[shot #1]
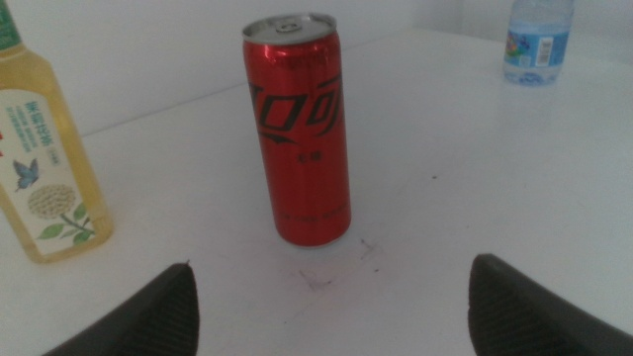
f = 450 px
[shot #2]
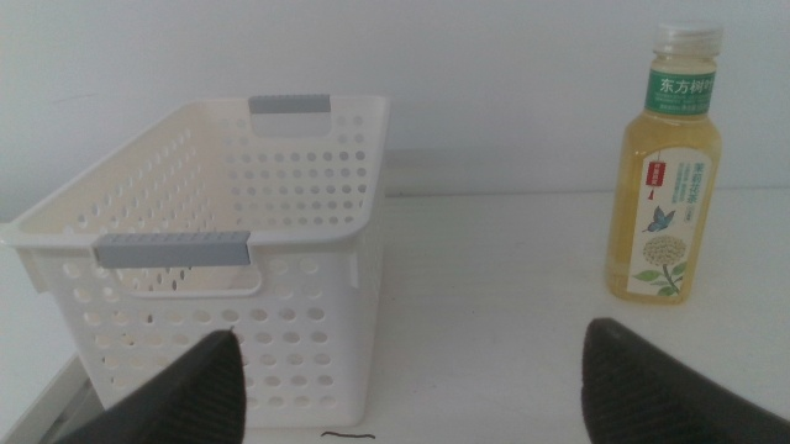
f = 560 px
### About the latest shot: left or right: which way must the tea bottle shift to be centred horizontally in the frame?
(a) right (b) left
(b) left

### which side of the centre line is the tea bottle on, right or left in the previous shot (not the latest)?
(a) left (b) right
(a) left

